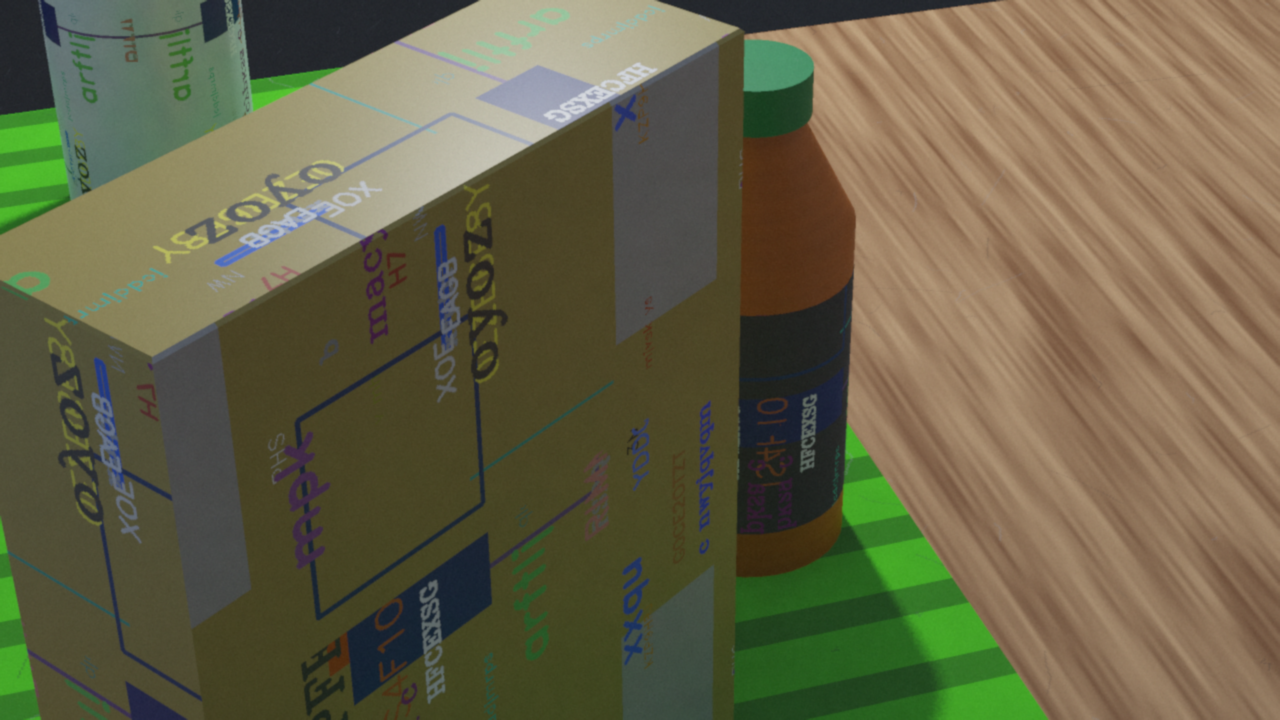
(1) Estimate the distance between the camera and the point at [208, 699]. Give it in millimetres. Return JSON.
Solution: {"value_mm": 424}
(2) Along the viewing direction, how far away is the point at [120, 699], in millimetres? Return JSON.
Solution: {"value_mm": 444}
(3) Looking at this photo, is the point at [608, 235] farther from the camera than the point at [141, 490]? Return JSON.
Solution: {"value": true}
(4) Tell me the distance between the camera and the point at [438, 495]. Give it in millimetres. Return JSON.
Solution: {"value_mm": 459}
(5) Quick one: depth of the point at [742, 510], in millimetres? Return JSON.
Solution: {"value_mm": 637}
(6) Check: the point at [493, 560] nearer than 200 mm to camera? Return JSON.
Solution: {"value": false}
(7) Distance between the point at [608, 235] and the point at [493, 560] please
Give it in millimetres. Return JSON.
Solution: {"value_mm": 71}
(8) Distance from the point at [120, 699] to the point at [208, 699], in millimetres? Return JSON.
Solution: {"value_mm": 28}
